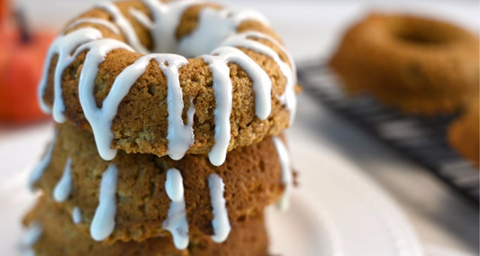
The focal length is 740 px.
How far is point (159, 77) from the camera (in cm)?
21.5
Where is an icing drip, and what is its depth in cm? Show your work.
Position in the image: (110, 100)
Edges: (101, 40), (104, 159)
Span in the image = sqrt((104 - 101)**2 + (159 - 40)**2) = 119 px
Real span ~ 3.5 cm
Depth = focal length * real span / span in the image = 740 * 3.5 / 119 = 21.8 cm
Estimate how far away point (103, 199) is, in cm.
23.0
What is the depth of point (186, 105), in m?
0.215
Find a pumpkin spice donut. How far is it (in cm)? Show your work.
Position in the image: (160, 188)
Edges: (31, 181), (288, 190)
Span in the image = sqrt((288 - 31)**2 + (190 - 181)**2) = 257 px
Real span ~ 8.0 cm
Depth = focal length * real span / span in the image = 740 * 8.0 / 257 = 23.0 cm
